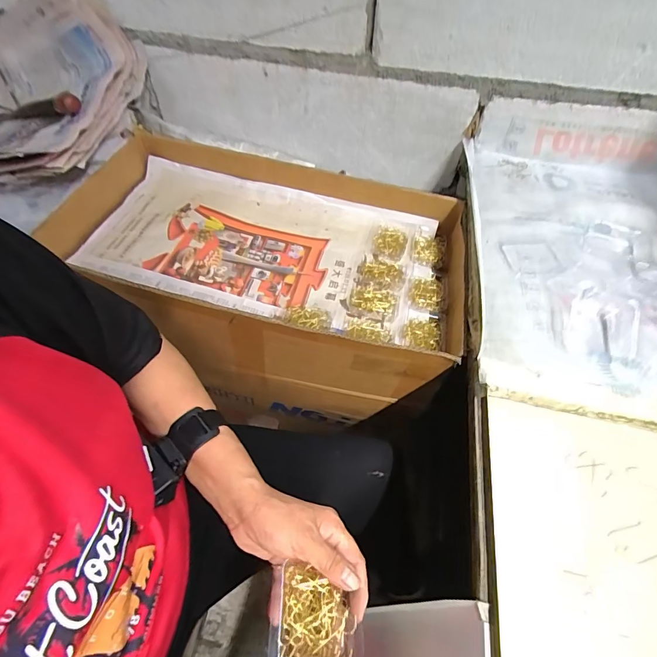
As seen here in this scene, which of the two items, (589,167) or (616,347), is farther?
(589,167)

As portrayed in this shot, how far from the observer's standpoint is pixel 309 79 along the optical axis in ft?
2.114

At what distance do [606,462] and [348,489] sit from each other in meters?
0.285

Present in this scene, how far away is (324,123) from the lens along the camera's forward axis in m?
0.696

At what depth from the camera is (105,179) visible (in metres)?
0.669

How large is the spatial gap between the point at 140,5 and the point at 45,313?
62.7 cm

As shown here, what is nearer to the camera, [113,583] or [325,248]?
[113,583]

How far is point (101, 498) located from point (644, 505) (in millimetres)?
450

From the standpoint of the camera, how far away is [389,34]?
57.0cm

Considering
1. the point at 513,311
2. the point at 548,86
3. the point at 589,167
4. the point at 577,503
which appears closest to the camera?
the point at 577,503

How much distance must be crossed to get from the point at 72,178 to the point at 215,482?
22.79 inches

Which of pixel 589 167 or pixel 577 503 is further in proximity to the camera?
pixel 589 167

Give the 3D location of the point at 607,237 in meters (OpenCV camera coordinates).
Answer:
(0.411, -0.134, 0.552)

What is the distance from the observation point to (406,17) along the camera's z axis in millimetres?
546

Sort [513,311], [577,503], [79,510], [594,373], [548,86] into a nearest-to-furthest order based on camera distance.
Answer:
[79,510]
[577,503]
[594,373]
[513,311]
[548,86]

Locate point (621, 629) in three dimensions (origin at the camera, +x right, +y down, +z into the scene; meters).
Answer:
(0.222, 0.228, 0.284)

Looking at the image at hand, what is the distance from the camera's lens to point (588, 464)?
0.360 meters

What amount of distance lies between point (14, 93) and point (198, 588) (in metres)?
0.974

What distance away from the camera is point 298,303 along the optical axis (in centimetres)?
54.3

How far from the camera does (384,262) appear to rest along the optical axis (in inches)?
24.06

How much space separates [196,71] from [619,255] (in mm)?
754

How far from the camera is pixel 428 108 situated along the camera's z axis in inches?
25.46

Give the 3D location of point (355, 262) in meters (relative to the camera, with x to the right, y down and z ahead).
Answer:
(0.045, -0.109, 0.620)
